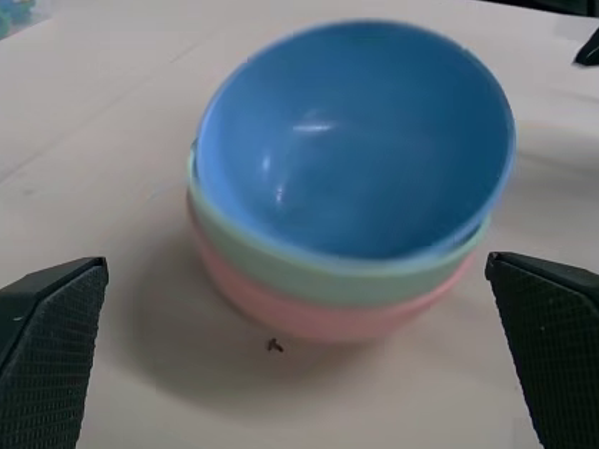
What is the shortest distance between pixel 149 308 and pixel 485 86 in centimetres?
18.3

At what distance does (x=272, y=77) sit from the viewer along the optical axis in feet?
0.907

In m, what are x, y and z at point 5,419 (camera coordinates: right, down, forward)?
(-0.033, 0.022, 0.060)

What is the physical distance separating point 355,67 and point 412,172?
58 millimetres

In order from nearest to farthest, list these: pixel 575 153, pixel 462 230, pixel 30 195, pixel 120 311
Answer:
pixel 462 230
pixel 120 311
pixel 30 195
pixel 575 153

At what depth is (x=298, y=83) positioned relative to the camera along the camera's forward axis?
28.3cm

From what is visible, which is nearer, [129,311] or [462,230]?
[462,230]

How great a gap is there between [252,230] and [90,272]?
13.0cm

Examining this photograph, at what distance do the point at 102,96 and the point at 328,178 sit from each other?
0.819ft

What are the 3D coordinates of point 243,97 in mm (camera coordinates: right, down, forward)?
(-27, -60, 270)

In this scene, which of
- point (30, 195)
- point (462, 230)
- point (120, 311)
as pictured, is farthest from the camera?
point (30, 195)

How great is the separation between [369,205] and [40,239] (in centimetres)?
18.3

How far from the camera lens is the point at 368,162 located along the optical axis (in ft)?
0.945

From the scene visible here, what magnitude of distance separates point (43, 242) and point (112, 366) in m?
0.102

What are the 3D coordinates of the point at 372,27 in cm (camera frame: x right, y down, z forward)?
(3.4, -9.3, 27.0)

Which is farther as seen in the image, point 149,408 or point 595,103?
point 595,103

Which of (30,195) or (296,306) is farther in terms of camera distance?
(30,195)

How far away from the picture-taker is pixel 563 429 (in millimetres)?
82

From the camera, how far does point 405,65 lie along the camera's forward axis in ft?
0.896

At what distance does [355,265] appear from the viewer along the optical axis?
8.29 inches

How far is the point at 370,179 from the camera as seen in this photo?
286 mm

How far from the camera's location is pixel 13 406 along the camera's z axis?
0.203ft

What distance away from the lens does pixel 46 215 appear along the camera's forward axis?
0.327m
